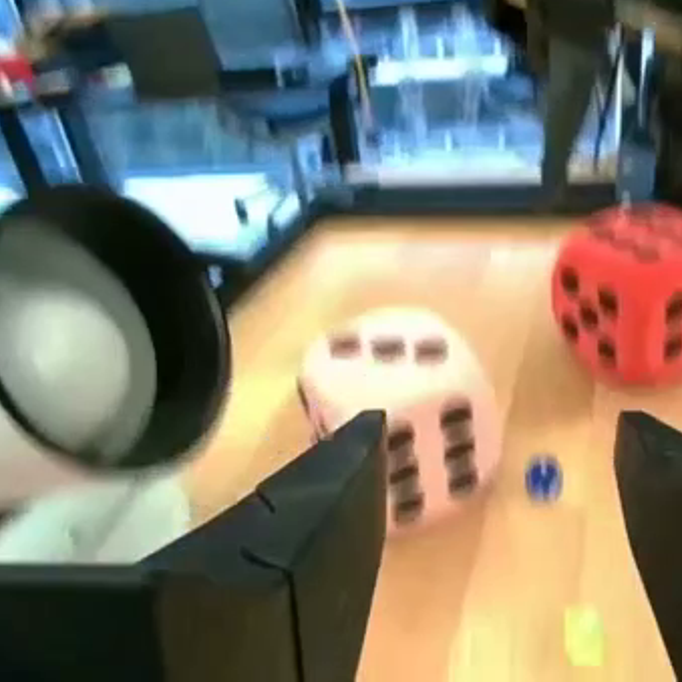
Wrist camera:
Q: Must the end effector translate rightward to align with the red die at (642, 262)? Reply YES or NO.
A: YES
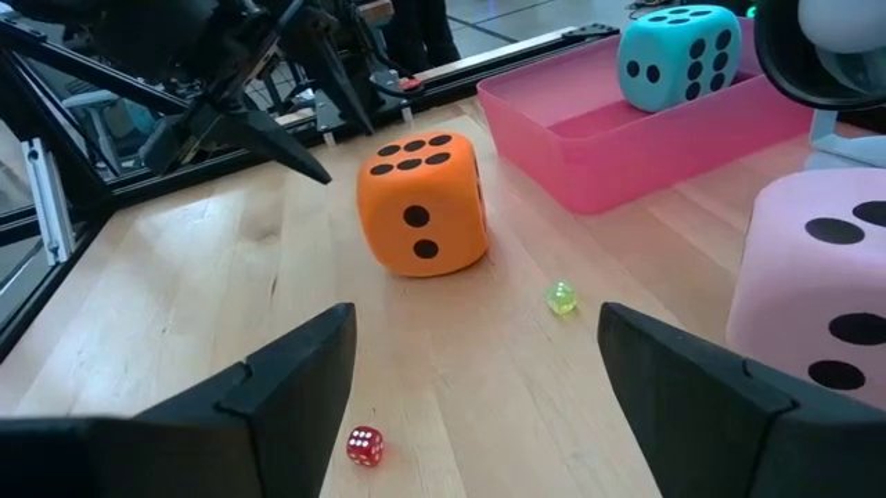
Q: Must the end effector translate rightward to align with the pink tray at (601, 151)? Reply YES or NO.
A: YES
